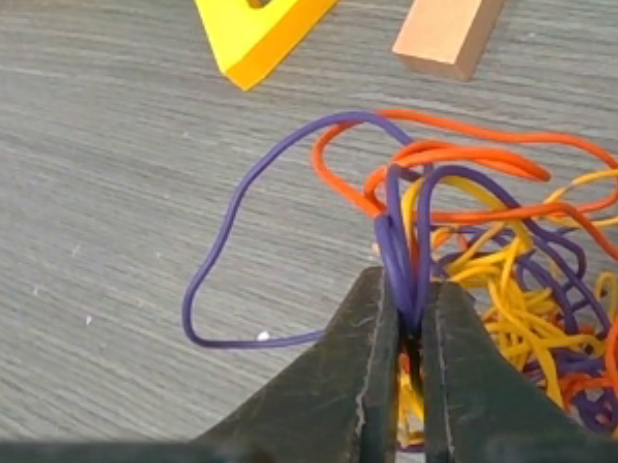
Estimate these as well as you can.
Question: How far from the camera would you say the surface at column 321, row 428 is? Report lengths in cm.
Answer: ~8.5 cm

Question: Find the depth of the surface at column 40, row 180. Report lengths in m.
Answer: ~0.392 m

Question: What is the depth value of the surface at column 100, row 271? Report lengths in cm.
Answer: ~35.3 cm

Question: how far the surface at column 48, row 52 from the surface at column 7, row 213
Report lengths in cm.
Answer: ~7.9 cm

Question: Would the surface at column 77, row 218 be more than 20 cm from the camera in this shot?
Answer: Yes

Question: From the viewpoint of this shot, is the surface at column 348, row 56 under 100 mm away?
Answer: No

